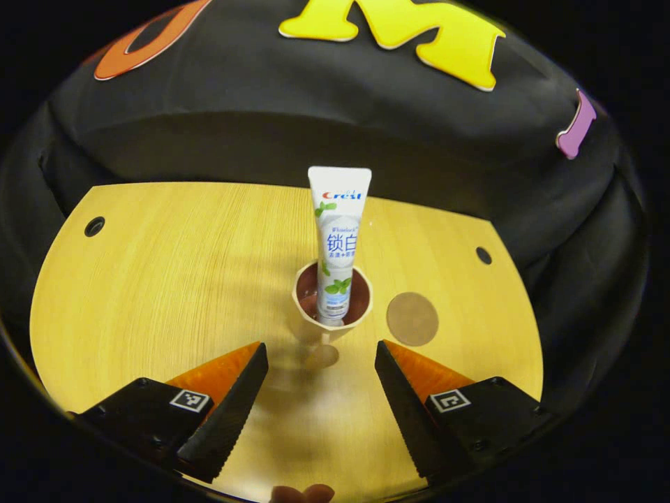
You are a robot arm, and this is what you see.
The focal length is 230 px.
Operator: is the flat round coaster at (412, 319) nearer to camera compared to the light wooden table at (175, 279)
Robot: no
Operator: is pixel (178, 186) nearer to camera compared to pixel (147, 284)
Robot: no
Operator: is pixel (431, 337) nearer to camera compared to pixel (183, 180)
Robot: yes
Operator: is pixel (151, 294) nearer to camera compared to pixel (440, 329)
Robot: yes
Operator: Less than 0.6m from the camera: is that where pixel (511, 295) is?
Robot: yes
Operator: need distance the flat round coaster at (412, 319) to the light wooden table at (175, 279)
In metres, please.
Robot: about 0.332m
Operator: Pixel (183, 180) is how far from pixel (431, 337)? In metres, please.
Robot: about 0.507m
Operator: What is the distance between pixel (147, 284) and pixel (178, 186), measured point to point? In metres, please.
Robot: about 0.240m
